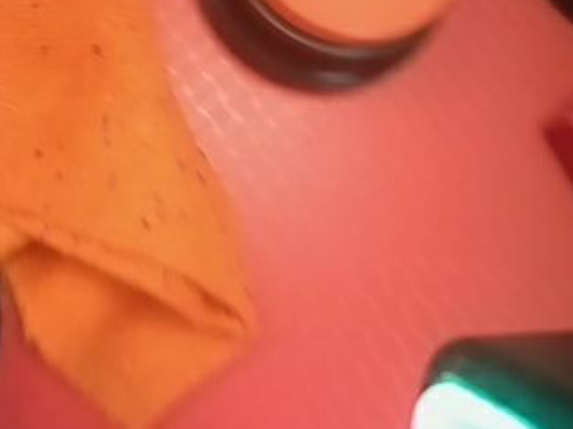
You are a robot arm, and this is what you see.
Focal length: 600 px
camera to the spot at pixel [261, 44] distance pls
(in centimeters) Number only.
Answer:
19.3
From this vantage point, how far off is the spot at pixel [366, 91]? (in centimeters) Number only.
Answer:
21.2
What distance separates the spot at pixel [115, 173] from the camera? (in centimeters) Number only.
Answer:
15.0
